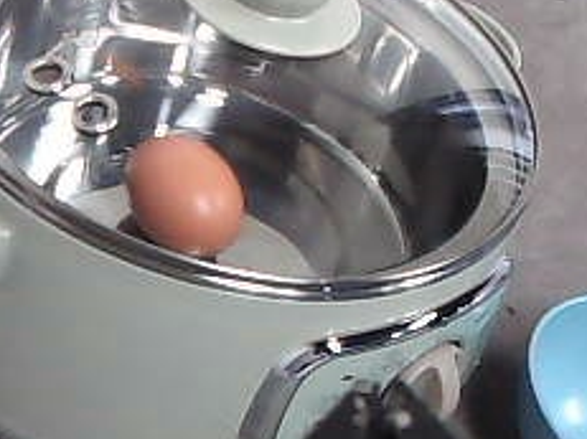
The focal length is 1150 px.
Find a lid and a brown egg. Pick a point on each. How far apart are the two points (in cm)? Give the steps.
Lid: at (92, 19), depth ≈ 46.4 cm
Brown egg: at (189, 204), depth ≈ 46.3 cm
Offset in the image plane ≈ 8.4 cm
Depth offset = 46.4 - 46.3 = 0.1 cm
Total distance = sqrt(offset in the image plane^2 + depth offset^2) = sqrt(8.4^2 + 0.1^2) = 8.4 cm
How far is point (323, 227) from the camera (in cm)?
54.0
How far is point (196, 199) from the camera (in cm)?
46.4
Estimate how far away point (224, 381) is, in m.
0.378
